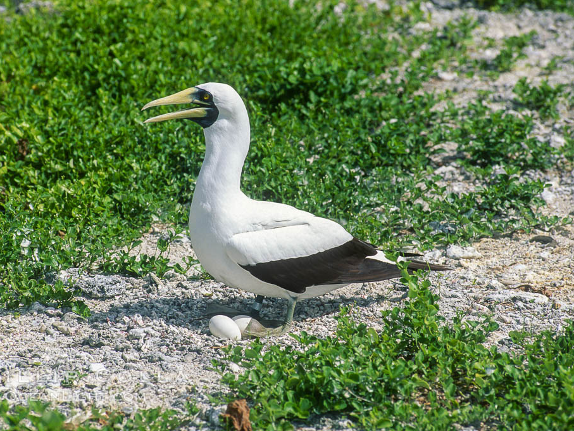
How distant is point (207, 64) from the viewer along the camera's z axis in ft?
53.1

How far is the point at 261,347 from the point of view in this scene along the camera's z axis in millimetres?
7628

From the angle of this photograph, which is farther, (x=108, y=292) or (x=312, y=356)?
(x=108, y=292)

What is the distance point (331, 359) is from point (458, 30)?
1315 centimetres

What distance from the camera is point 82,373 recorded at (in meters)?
8.05

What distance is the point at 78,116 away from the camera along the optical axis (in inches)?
539

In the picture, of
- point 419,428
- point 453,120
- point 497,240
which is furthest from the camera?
point 453,120

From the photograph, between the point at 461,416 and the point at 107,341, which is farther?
the point at 107,341

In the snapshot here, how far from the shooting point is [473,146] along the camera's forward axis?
13672 millimetres

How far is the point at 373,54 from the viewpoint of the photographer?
17.3 m

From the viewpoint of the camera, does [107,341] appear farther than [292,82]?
No

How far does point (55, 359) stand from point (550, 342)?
291 centimetres

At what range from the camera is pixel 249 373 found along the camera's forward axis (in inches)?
286

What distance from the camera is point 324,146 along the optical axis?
13.5 meters

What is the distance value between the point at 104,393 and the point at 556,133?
831cm

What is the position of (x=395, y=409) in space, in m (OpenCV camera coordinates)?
(0.53, 0.95, 6.81)

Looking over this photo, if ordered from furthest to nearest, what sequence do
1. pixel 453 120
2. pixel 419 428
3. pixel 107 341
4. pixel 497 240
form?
1. pixel 453 120
2. pixel 497 240
3. pixel 107 341
4. pixel 419 428

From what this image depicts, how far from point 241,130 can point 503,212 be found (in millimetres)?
3856

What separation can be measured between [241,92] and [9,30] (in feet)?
13.7

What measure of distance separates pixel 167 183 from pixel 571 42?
853 centimetres

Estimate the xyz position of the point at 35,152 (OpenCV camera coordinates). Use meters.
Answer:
(-2.30, -0.57, 12.65)

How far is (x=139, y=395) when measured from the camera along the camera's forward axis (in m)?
7.60

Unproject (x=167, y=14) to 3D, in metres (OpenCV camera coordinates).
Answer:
(-1.59, -2.66, 18.42)
